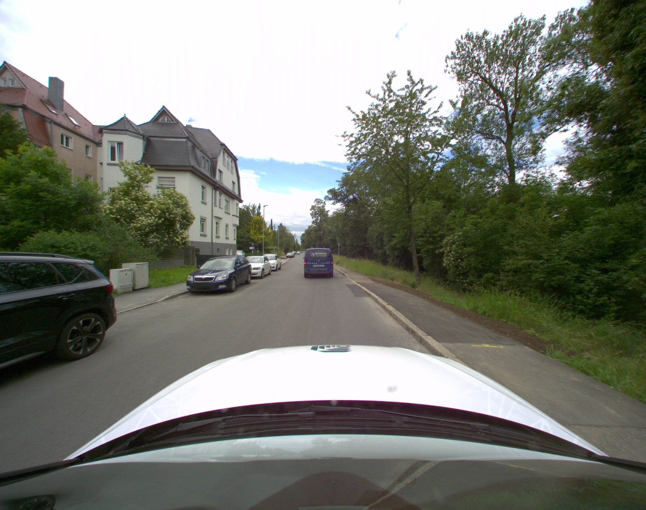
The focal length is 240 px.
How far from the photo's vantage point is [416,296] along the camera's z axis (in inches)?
323

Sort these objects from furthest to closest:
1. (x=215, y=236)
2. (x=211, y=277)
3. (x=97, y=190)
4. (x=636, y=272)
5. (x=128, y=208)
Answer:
(x=215, y=236) > (x=128, y=208) > (x=97, y=190) > (x=211, y=277) > (x=636, y=272)

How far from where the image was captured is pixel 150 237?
16075 millimetres

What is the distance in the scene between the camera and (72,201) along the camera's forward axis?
412 inches

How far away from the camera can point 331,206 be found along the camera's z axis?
161 ft

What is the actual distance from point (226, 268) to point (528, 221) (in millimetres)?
14552

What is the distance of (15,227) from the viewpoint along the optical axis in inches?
388

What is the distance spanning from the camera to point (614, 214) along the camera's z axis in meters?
6.81

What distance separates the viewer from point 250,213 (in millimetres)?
55691

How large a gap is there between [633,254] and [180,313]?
1002 centimetres

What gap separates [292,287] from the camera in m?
11.1

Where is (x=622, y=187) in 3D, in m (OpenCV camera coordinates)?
(6.57, -1.45, 5.38)

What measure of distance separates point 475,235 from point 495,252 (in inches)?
60.5

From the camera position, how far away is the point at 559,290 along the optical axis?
35.3 feet

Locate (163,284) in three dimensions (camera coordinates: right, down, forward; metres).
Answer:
(-7.36, 1.36, 10.85)

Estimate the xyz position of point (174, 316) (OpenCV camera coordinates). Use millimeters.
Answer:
(-3781, 1529, 5973)

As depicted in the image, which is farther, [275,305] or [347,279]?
[347,279]

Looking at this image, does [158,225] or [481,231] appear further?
[158,225]

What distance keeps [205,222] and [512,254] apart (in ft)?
88.9

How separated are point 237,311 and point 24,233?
11347 mm

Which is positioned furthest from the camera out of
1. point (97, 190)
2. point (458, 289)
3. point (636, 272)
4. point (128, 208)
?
point (458, 289)

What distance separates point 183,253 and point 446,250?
21563mm

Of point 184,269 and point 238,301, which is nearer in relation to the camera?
point 238,301
